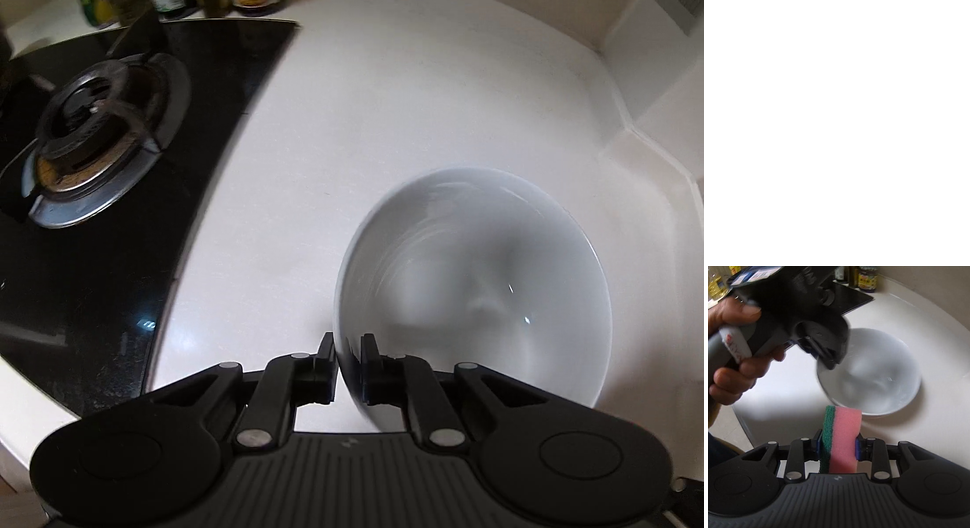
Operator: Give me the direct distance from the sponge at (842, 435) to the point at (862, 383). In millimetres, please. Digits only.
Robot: 210
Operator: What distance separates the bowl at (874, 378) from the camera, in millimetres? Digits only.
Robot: 310
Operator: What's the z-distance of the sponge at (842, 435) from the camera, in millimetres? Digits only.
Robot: 113
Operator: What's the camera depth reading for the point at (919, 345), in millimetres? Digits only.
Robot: 377
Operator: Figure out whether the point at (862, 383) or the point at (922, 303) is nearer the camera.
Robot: point at (862, 383)
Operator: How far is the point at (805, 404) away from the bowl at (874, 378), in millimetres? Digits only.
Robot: 153
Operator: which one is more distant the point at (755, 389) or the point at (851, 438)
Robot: point at (755, 389)
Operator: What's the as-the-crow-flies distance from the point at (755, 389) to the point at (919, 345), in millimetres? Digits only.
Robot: 458
